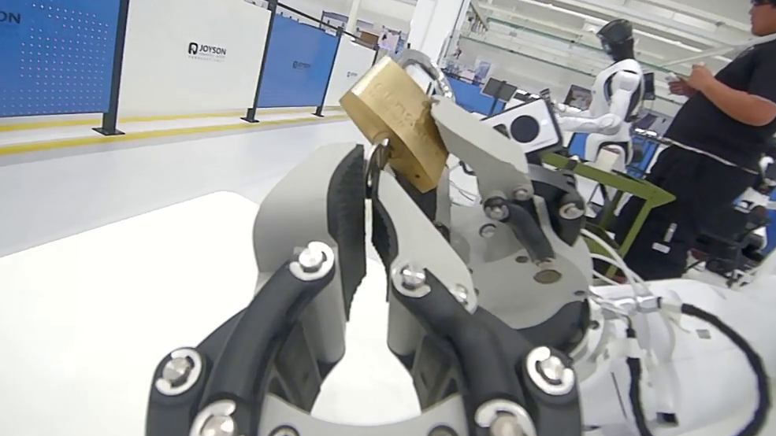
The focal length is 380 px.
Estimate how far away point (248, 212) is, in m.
0.699
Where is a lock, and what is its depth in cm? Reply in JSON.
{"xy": [396, 123], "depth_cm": 15.8}
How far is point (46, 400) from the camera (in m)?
0.293
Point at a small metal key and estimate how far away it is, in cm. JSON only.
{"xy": [377, 157], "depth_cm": 16.1}
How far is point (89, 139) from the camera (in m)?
2.051
